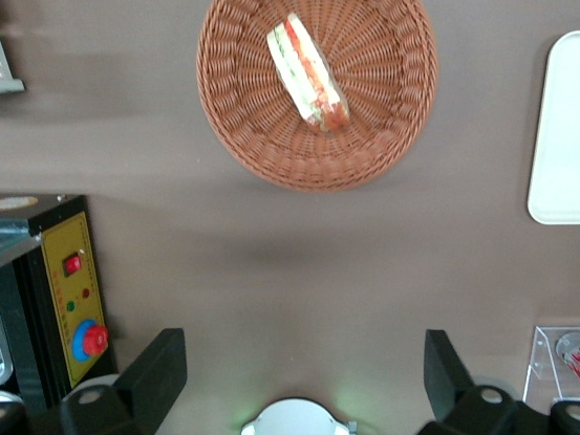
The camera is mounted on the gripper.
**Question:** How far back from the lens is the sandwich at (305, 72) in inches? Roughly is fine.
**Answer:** approximately 18 inches

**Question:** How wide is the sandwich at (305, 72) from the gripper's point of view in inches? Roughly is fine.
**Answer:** approximately 2 inches

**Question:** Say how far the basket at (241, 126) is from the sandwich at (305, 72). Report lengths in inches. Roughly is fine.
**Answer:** approximately 5 inches

